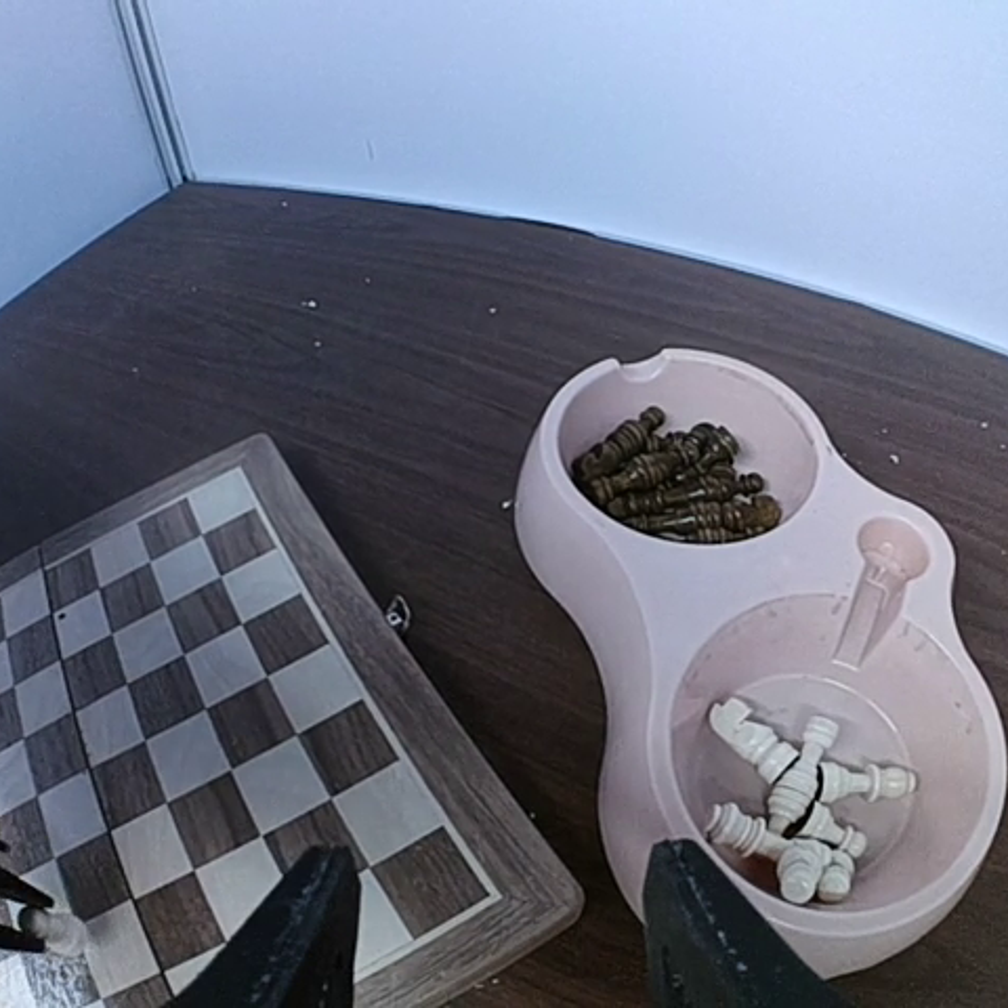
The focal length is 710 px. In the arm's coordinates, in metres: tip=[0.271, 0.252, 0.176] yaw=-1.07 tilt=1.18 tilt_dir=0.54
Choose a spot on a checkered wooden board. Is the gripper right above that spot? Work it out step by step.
Checkered wooden board: at (166, 723)
Where the gripper would land: (545, 976)
Error right in the picture ≈ -0.149 m
Error up in the picture ≈ 0.091 m
Picture right, in the arm's axes = (cos(yaw), sin(yaw)) = (cos(-1.07), sin(-1.07)) = (0.480, -0.877)
Picture up, in the arm's axes = (-sin(yaw), cos(yaw)) = (0.877, 0.480)
Move = error right · picture right + error up · picture up = -0.149 · (0.480, -0.877) + 0.091 · (0.877, 0.480) = (0.008, 0.174) m
New position = tip + move = (0.271, 0.252) + (0.008, 0.174) = (0.279, 0.426) m
Distance to move = √(0.008² + 0.174²) = 0.174 m
Lined up (within 0.02 m)? 0.174 ≥ 0.02, so no
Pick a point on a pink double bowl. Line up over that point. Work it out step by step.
Pink double bowl: at (824, 614)
Where the gripper would land: (545, 976)
Error right in the picture ≈ 0.116 m
Error up in the picture ≈ 0.119 m
Picture right, in the arm's axes = (cos(yaw), sin(yaw)) = (cos(-1.07), sin(-1.07)) = (0.480, -0.877)
Picture up, in the arm's axes = (-sin(yaw), cos(yaw)) = (0.877, 0.480)
Move = error right · picture right + error up · picture up = 0.116 · (0.480, -0.877) + 0.119 · (0.877, 0.480) = (0.160, -0.045) m
New position = tip + move = (0.271, 0.252) + (0.160, -0.045) = (0.431, 0.207) m
Distance to move = √(0.160² + (-0.045)²) = 0.166 m
Lined up before moving (within 0.02 m)? 0.166 ≥ 0.02, so no
